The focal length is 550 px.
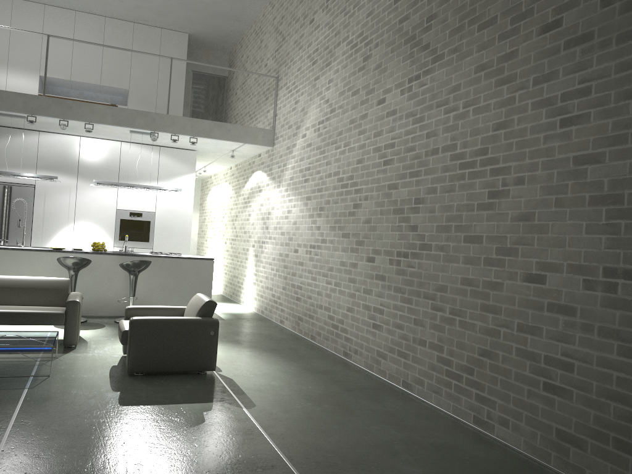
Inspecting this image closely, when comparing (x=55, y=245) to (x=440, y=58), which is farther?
(x=55, y=245)

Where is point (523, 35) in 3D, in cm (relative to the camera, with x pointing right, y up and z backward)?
(153, 149, -404)

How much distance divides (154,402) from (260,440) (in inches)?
44.8

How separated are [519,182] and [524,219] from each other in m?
0.28

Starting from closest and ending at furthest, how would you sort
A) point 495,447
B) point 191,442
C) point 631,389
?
1. point 631,389
2. point 191,442
3. point 495,447

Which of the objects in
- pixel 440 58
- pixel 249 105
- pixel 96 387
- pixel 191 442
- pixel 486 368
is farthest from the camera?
pixel 249 105

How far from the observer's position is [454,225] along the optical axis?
15.3 ft

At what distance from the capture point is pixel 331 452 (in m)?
3.54

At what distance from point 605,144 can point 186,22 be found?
10.7 meters

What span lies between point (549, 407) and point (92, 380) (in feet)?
12.2

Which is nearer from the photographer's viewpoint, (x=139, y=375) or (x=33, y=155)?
(x=139, y=375)

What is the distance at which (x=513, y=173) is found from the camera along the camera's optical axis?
4040 millimetres

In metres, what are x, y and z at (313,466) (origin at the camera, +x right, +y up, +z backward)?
(-0.01, -1.39, -3.30)

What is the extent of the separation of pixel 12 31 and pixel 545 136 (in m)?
11.5

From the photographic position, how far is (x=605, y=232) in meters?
3.27

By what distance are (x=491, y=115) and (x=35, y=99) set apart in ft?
23.0

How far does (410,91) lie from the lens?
5490 mm

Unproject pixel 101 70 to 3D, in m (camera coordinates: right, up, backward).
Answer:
(-4.76, 3.69, -12.14)

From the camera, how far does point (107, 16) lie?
39.4ft

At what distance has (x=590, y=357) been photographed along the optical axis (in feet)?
10.9

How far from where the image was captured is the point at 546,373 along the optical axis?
11.9ft

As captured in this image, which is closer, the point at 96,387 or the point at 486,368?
the point at 486,368

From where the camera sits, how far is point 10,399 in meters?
4.17
